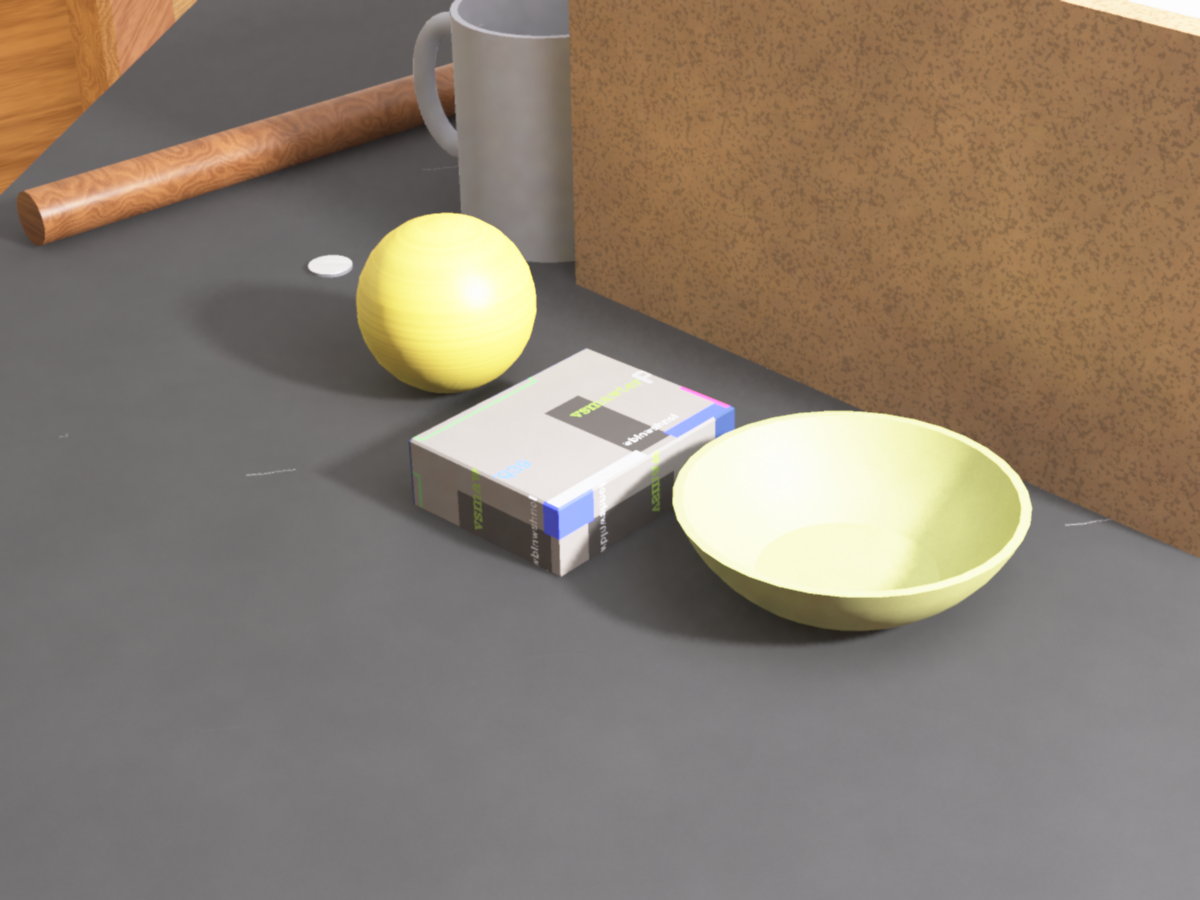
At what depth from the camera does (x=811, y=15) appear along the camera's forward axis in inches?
27.83

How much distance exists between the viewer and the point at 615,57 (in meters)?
0.788

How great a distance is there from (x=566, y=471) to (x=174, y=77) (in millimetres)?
508

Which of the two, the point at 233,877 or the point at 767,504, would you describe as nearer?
the point at 233,877

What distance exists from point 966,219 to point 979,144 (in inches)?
1.09

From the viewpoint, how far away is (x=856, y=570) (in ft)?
2.160

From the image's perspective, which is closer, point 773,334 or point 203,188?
point 773,334

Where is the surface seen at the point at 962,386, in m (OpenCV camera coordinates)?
(0.127, -0.022, 0.718)

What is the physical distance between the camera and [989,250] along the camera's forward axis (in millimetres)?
687

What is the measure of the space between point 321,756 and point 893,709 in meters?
0.167

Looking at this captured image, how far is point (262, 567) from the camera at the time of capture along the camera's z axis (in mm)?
674

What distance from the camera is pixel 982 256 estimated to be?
0.690 metres

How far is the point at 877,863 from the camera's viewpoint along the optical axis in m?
0.544

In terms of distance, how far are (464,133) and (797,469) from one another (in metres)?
0.261

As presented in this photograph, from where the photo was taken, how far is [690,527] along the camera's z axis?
2.069ft

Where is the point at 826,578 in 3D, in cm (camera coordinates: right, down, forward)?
(7.2, 4.1, 65.5)

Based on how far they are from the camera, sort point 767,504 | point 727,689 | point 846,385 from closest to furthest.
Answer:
point 727,689 → point 767,504 → point 846,385

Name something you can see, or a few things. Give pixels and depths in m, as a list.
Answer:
- coin (330,266): 0.871 m
- ball (446,303): 0.733 m
